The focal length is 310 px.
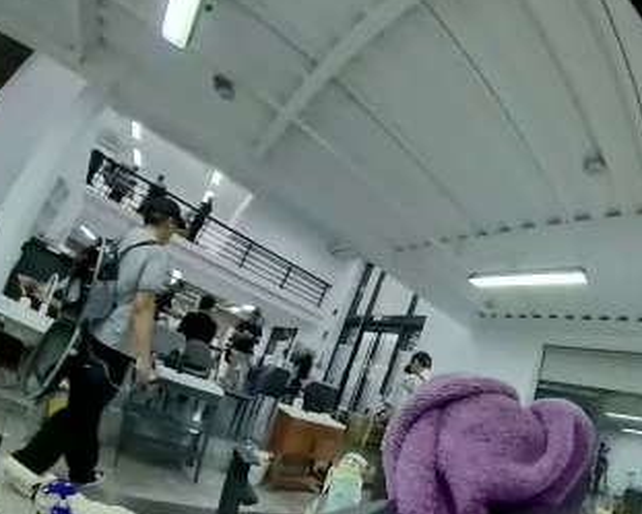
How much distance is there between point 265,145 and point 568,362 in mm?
4244

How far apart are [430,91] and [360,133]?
27.69 inches

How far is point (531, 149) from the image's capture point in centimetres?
172.9

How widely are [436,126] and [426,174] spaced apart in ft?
1.638

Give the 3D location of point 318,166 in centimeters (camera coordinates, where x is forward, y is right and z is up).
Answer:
(304.6, -3.8, 83.5)

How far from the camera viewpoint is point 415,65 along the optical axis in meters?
1.728

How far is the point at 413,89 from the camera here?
1881mm

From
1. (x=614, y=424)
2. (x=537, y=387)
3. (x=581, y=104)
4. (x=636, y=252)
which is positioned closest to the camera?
(x=581, y=104)

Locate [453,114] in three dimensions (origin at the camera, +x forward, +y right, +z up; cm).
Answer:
(187.8, 76.0, 94.5)

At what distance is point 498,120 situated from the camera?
1718 millimetres

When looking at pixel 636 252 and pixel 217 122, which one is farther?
pixel 217 122

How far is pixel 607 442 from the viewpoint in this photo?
7.023ft

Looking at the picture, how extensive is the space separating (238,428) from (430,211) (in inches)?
115.64

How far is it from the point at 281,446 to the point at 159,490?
1132 mm

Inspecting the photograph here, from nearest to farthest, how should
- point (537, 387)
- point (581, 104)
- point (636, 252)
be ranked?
point (581, 104) → point (636, 252) → point (537, 387)

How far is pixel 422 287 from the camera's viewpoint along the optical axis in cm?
396.0

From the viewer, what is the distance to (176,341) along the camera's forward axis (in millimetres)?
3061

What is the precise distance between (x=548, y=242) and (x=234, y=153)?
113.56 inches

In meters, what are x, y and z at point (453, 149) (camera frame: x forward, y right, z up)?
(2.119, 0.871, 0.802)

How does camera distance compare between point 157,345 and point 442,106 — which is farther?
point 157,345

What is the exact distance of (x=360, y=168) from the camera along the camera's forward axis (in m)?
2.720

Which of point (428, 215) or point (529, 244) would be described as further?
point (428, 215)

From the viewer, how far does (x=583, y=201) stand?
5.761 feet
